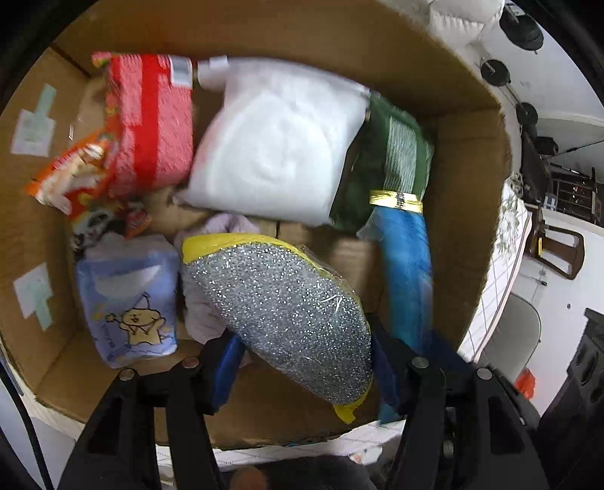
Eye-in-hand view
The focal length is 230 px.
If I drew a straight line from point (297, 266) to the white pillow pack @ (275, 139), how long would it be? 7.1 centimeters.
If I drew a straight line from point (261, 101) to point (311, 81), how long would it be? 3.5 centimeters.
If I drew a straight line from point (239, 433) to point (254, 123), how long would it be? 17.8 centimeters.
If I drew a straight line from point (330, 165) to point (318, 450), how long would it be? 49.1 centimeters.
